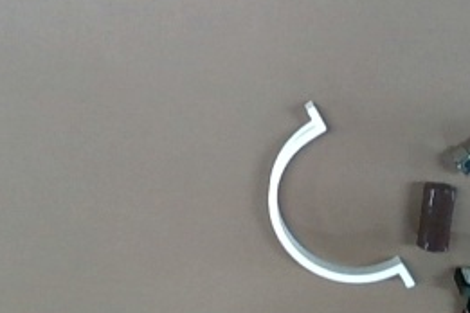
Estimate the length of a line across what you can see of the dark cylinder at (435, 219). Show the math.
Physical size: about 6.5 cm
Endpoints: (432, 251), (440, 183)
Size in the image = sqrt((440 - 432)^2 + (251 - 183)^2) = 68 px
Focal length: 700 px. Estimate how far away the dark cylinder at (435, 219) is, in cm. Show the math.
Depth = focal length * physical size / size in the image = 700 * 6.5 / 68 = 66.9 cm
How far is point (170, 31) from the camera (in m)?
0.67
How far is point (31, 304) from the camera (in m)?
0.73
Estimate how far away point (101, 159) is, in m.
0.69
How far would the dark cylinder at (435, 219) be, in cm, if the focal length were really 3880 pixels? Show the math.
Depth = focal length * physical size / size in the image = 3880 * 6.5 / 68 = 370.9 cm
